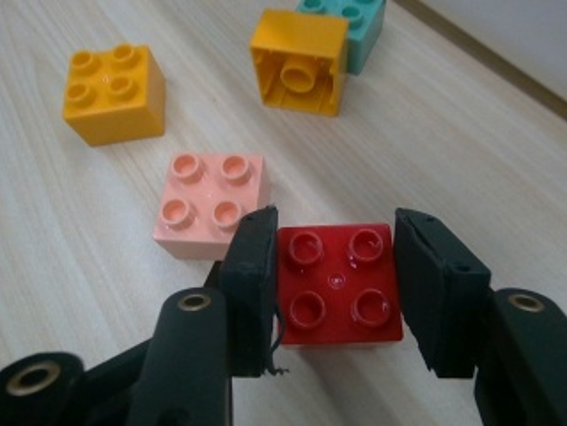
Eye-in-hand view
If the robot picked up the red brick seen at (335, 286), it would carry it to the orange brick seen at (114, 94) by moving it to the left in the frame.
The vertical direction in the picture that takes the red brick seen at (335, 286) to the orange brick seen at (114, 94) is up.
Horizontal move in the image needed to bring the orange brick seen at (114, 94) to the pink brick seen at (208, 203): right.
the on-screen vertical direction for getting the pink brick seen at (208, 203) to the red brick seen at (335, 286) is down
